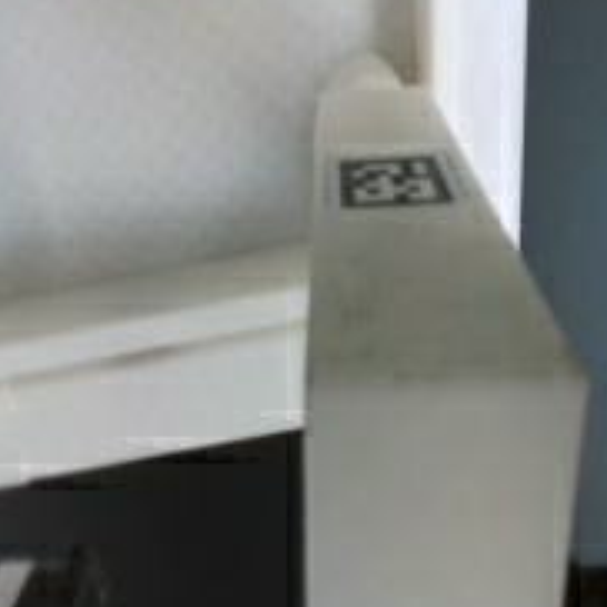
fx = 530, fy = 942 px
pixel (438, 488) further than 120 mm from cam No
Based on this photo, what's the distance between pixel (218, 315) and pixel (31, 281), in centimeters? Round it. 8 cm
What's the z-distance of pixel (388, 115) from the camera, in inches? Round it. 6 in
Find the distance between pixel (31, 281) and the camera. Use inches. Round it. 8 in
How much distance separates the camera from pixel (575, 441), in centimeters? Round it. 6 cm
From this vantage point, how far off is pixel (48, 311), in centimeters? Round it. 19 cm
